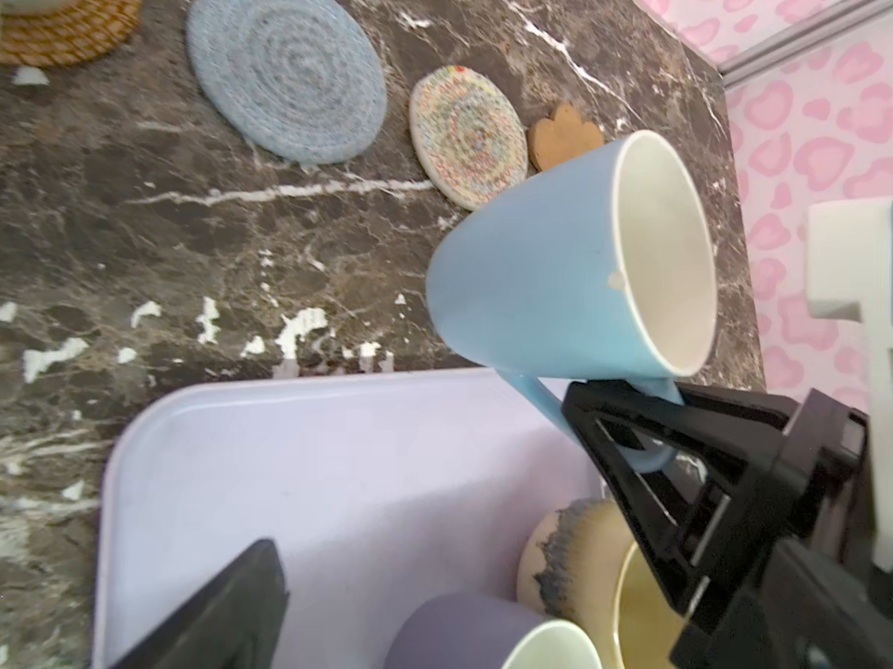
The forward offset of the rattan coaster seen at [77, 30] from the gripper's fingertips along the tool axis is 18.3 centimetres.
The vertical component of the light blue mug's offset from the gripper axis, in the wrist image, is 1.0 centimetres up.
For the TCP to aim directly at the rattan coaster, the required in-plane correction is 19.0 centimetres left and 8.2 centimetres up.
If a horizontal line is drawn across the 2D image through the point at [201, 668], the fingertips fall above it.
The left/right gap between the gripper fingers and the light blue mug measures 1.2 centimetres right.
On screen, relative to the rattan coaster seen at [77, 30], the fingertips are lower.
